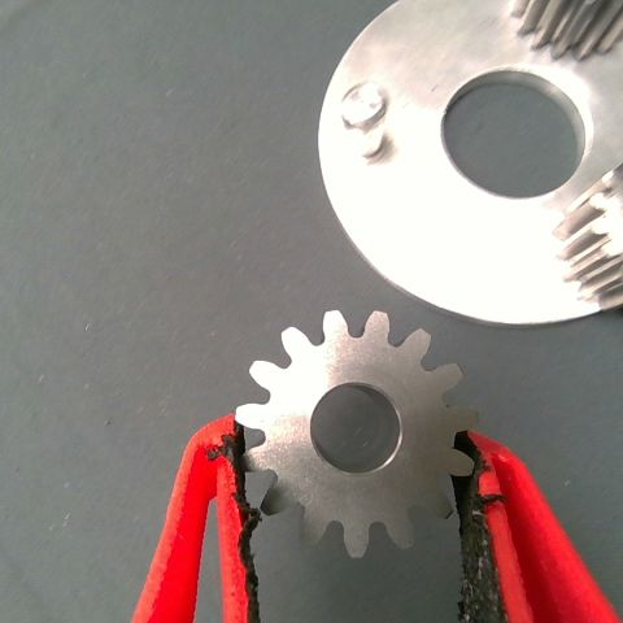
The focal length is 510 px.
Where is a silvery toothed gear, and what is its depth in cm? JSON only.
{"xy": [358, 500], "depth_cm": 7.9}
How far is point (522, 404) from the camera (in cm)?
17.0
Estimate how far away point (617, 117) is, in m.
0.18
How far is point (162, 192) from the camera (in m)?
0.19
